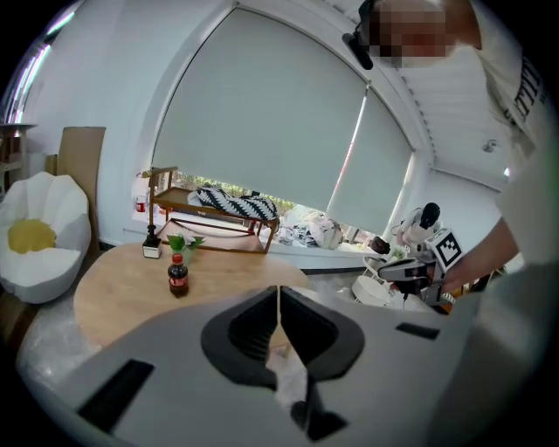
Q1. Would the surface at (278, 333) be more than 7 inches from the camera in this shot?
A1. Yes.

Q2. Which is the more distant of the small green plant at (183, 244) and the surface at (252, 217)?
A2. The surface at (252, 217).

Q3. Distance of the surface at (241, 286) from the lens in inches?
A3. 20.1 inches.

